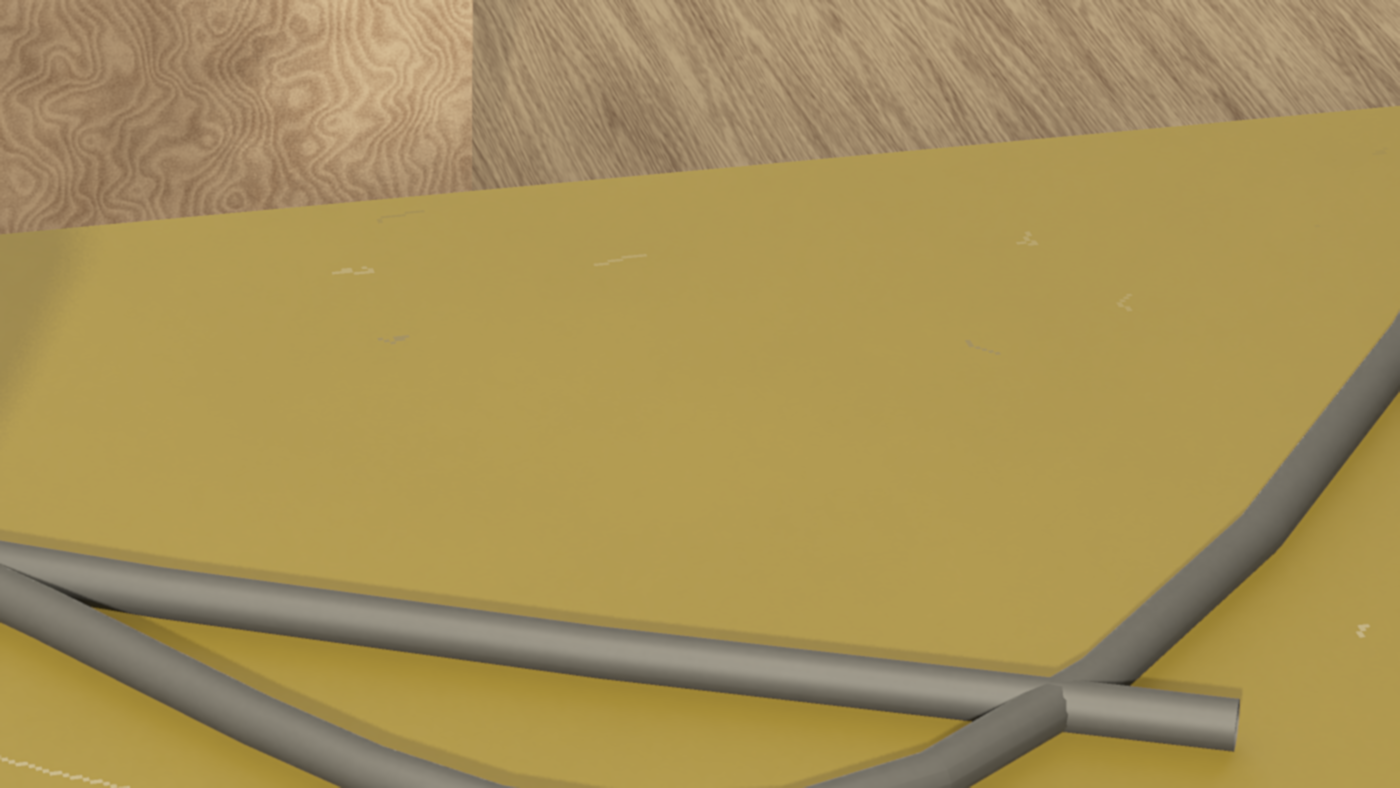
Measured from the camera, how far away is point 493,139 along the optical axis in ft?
9.573

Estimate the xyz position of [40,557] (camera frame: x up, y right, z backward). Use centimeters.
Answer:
(-2.0, -8.1, -68.1)

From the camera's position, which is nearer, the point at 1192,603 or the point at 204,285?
the point at 1192,603

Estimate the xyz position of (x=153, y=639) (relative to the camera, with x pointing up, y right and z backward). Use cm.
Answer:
(-2.9, -6.6, -66.5)

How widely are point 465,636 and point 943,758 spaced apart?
6.3cm

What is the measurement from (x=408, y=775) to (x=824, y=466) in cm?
10.0

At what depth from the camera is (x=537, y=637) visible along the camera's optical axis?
0.668 metres

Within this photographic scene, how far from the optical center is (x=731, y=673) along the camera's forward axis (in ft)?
2.178

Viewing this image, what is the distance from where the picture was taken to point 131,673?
66.2 centimetres

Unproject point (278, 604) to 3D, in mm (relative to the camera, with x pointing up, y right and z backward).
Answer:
(-26, -51, -674)

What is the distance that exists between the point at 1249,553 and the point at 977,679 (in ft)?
0.161

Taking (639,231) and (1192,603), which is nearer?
(1192,603)

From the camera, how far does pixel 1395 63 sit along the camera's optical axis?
3.029 m

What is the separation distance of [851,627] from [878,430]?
0.170ft

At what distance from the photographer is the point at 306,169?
269.8 centimetres

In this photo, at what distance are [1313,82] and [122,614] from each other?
93.14 inches

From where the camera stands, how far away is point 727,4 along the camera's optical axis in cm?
308.0

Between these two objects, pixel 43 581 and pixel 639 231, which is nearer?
pixel 43 581

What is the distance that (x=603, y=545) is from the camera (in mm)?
699

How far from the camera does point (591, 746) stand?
65.6cm

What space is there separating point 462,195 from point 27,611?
137mm
